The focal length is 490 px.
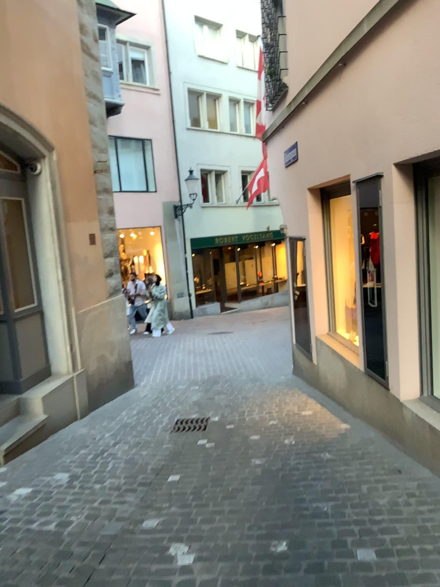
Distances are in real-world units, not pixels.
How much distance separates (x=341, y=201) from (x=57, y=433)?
11.6ft

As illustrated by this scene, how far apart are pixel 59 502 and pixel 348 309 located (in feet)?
9.55

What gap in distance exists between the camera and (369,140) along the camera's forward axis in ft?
12.3

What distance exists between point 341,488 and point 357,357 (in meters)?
1.68

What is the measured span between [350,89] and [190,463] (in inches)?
130

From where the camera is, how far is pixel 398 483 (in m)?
3.07

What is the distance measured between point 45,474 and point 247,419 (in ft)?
6.37

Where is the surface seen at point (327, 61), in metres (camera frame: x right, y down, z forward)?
(0.98, -2.03, 4.43)

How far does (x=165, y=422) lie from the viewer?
4.95 meters

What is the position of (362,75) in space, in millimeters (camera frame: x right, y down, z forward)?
(1119, -1653, 3840)

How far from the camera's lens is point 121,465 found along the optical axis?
12.5 ft

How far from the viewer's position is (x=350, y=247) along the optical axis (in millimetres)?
4383

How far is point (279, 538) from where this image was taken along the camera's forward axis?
2531mm

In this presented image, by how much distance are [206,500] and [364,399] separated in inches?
78.8

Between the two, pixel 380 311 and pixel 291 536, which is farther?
pixel 380 311

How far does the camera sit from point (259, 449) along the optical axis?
13.0ft

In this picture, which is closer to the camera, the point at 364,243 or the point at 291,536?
the point at 291,536

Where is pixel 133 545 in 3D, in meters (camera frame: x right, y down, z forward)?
(-0.46, 1.37, 2.60)

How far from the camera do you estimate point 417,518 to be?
261cm

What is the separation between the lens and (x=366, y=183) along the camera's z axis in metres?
4.15
